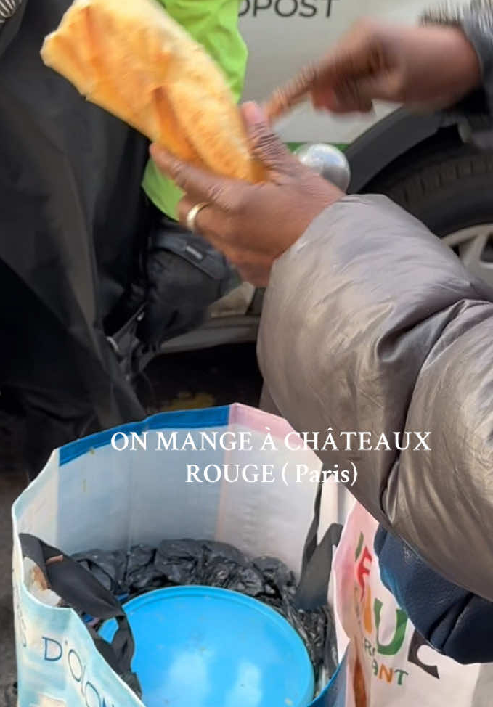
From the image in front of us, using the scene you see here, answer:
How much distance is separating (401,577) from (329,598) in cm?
38

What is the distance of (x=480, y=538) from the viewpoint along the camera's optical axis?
0.83 meters

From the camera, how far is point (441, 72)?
143 cm

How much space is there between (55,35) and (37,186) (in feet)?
1.87

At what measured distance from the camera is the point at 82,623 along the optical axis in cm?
147

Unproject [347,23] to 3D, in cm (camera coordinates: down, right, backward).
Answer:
(-76, 23, -251)

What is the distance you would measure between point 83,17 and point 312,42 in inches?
49.2

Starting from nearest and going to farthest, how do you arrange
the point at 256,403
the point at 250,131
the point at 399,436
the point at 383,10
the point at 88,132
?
the point at 399,436 < the point at 250,131 < the point at 88,132 < the point at 383,10 < the point at 256,403

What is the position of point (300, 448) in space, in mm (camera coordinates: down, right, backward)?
(159, 91, -1826)

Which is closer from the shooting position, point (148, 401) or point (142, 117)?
point (142, 117)

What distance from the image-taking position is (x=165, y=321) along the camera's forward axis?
219 centimetres

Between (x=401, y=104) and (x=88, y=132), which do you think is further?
(x=88, y=132)

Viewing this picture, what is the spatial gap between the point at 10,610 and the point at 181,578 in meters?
0.80

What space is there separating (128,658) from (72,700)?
10 cm

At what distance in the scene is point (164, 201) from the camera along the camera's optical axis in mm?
2015

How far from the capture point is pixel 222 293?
2217mm

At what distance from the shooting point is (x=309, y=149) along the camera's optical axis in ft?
6.60

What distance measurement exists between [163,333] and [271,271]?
1.24 meters

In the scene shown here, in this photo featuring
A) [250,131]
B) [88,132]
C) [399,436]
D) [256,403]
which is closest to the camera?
[399,436]

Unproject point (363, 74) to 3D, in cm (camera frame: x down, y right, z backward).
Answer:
(-38, 16, -148)

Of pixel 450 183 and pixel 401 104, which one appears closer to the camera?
pixel 401 104

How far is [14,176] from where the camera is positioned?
6.20 ft

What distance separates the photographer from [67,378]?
2.19 metres
